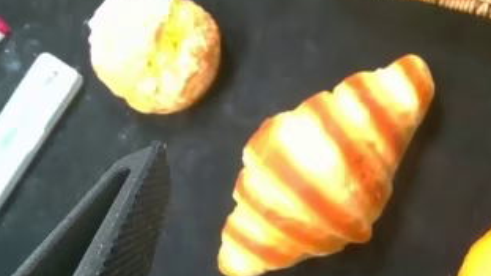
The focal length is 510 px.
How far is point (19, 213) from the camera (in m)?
0.352
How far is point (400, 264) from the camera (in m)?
0.273
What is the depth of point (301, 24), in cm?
32.3
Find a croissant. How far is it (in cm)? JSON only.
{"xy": [320, 171], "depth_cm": 24.8}
